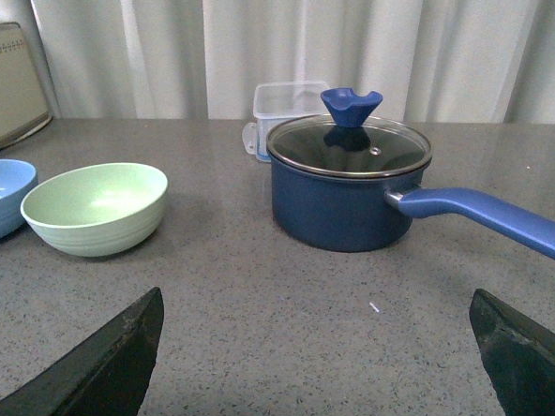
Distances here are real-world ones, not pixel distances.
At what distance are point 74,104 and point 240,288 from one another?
63.8cm

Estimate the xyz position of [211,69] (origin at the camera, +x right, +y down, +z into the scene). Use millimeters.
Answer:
(-124, -261, 707)

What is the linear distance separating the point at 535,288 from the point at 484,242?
2.78 inches

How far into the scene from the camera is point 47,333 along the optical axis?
11.14 inches

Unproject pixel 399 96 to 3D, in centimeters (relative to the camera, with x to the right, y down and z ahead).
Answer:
(23.5, -21.4, 71.8)

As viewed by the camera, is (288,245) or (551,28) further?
(551,28)

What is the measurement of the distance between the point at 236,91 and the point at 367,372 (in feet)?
1.984

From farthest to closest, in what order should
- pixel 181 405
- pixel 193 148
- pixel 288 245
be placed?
pixel 193 148 → pixel 288 245 → pixel 181 405

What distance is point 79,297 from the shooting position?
1.036ft

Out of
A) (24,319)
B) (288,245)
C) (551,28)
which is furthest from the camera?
(551,28)

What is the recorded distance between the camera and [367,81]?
0.711 m

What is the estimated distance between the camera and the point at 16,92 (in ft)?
2.111

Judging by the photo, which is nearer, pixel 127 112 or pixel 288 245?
pixel 288 245

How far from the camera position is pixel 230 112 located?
0.754 meters

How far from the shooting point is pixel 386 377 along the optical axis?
24.7 cm

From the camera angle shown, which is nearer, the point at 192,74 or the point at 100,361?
the point at 100,361

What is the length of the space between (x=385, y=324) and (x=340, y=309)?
0.036 m

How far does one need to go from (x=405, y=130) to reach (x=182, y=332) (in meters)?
0.298

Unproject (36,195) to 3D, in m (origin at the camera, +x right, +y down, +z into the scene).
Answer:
(-0.237, -0.012, 0.365)

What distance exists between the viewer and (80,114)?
2.520 feet

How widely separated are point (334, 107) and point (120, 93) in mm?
564

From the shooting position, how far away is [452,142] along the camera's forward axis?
2.090 ft

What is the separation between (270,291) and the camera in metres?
0.320
